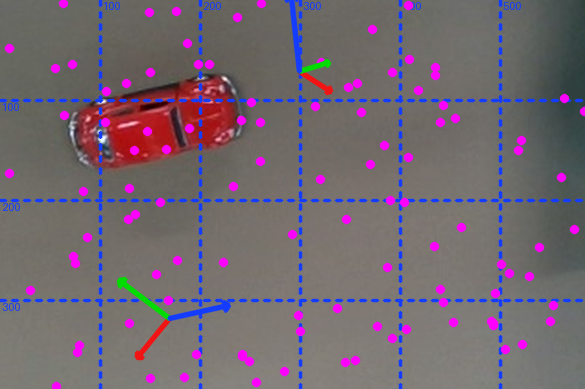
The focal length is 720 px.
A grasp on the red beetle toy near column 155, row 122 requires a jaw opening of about 4.5 cm.
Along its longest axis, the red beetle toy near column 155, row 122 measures 11.2 cm.
